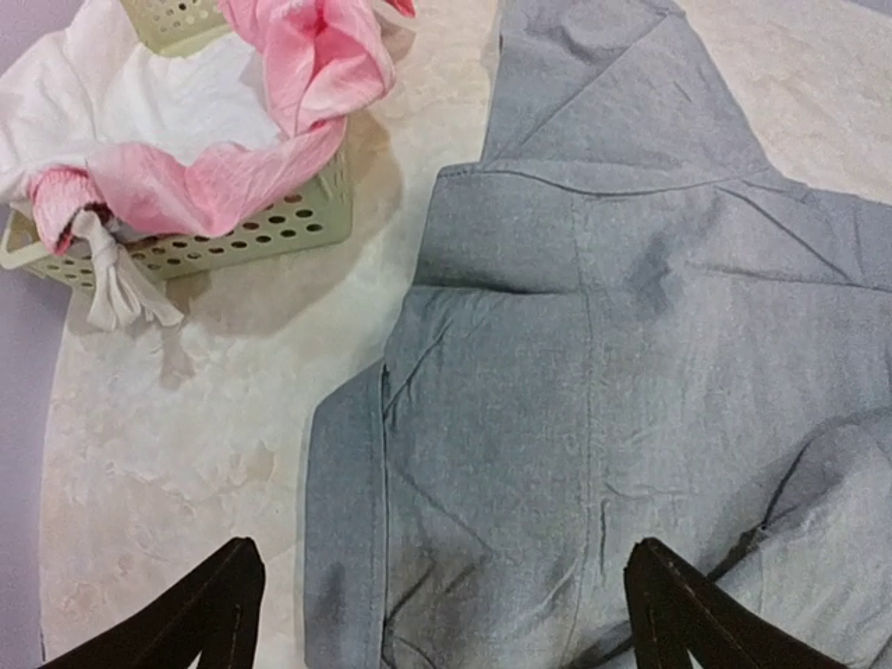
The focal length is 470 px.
- From the tips of the fingers, how far forward along the approach axis is the basket @ (314, 216)? In inches, please.
- The basket @ (314, 216) lies ahead of the gripper tips, along the gripper axis, by 6.5in.
- What about the grey trousers @ (643, 317), within 4in of the jaw tips? (yes/no)
- no
- Gripper needs to face the basket @ (314, 216). What's the shift across and up/down? In inches, please.
- To line the gripper up with the basket @ (314, 216), it should move 2.5in to the left and 1.7in up.
